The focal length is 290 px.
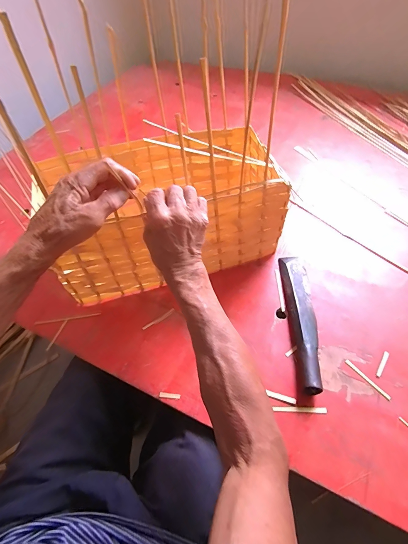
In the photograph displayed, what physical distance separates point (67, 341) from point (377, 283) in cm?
60.1

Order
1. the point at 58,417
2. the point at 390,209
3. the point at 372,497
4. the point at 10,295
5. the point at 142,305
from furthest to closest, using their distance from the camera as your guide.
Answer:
the point at 390,209, the point at 142,305, the point at 58,417, the point at 372,497, the point at 10,295

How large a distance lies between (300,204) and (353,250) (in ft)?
0.564

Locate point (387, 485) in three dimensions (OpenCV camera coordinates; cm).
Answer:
(25.0, 29.0, 38.7)

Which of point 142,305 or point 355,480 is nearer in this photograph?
point 355,480

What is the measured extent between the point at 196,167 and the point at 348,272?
388mm

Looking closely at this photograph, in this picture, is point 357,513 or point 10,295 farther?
point 357,513

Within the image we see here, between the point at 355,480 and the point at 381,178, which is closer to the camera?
the point at 355,480

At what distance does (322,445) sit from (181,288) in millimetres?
308

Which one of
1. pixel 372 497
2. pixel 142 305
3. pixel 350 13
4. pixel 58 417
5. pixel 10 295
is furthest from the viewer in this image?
pixel 350 13

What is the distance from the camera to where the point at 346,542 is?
75.0 cm

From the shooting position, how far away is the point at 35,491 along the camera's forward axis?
0.408 m

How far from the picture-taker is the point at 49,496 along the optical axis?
402mm

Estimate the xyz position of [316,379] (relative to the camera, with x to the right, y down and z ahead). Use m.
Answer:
(0.173, 0.164, 0.438)

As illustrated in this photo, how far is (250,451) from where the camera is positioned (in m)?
0.292

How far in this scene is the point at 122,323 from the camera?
55.9 centimetres

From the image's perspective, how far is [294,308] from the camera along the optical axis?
526mm

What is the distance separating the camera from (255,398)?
31.9 centimetres

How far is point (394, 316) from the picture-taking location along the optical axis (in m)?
0.516

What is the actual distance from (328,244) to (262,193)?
9.51 inches

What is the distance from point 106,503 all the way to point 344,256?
58.7cm

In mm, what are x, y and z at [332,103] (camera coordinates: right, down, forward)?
(445, -584, 972)

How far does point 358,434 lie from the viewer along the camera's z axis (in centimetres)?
42.7
